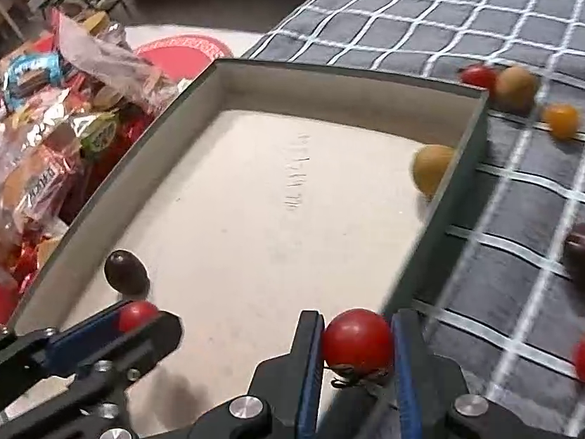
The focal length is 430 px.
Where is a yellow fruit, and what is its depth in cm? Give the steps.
Pixel: (429, 165)
Opposite edges: (417, 189), (439, 145)
Size in pixels = √((439 - 417)² + (189 - 145)²) = 49 px
True size ≈ 2.4 cm
Depth = focal length · true size / size in pixels = 430 · 2.4 / 49 = 21.1 cm
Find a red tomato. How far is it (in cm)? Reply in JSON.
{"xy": [356, 340], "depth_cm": 10.8}
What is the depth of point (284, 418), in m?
0.076
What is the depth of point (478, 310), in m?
0.184
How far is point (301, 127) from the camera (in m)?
0.278
